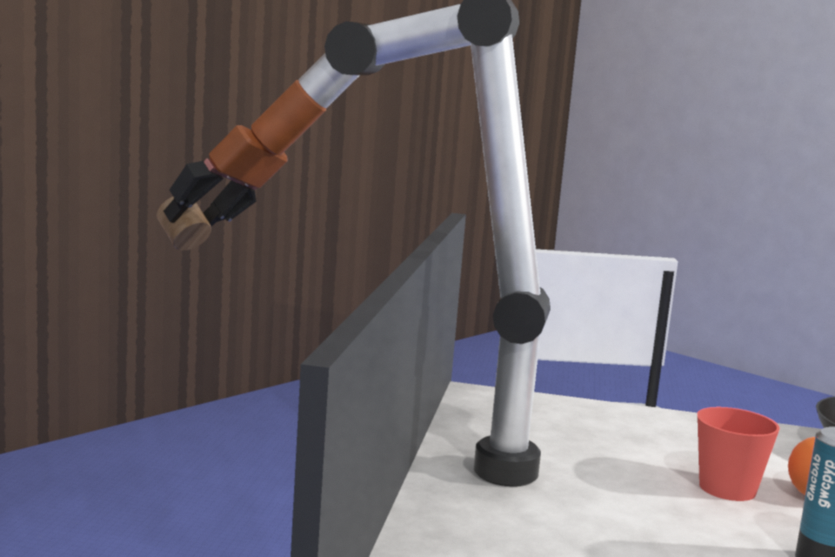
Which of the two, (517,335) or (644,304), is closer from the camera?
(517,335)

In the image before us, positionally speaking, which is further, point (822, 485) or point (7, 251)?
point (7, 251)

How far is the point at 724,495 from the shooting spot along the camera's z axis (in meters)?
1.109

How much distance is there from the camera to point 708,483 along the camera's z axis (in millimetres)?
1118

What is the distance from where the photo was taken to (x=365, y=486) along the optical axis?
2.839ft

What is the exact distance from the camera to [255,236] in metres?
3.691

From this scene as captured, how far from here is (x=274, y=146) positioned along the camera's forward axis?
3.632 ft

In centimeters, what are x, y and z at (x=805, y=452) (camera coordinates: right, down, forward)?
(43.2, 19.3, 111.2)

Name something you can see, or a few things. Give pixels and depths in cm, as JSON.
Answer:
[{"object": "cylinder", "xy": [185, 227], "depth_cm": 112.8}]

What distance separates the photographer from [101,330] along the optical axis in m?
3.281

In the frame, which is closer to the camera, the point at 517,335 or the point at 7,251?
the point at 517,335

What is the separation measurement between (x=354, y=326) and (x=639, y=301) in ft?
6.091

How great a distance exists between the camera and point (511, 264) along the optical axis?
3.480 ft

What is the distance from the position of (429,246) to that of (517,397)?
0.650ft

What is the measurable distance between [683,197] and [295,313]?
1971mm

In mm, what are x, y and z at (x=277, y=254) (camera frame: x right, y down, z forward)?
(-529, -91, 3792)

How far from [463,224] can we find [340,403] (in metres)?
0.685

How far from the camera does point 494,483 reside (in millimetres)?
1100
